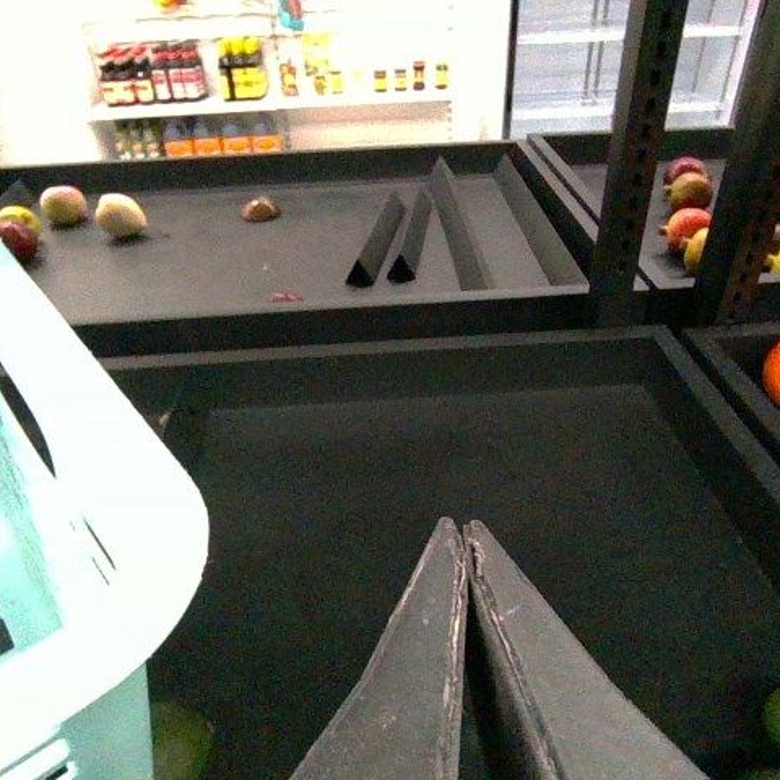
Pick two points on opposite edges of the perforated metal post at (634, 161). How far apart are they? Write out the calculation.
Actual span: about 5.1 cm
Edge pixels: (609, 157), (655, 165)
Apparent span = sqrt((655 - 609)^2 + (165 - 157)^2) = 47 px
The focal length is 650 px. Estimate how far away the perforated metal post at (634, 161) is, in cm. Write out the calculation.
Depth = focal length * actual span / apparent span = 650 * 5.1 / 47 = 70.5 cm
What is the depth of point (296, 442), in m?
0.74
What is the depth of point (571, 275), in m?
0.97
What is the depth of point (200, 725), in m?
0.44
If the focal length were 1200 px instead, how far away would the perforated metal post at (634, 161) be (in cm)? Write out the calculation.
Depth = focal length * actual span / apparent span = 1200 * 5.1 / 47 = 130.2 cm
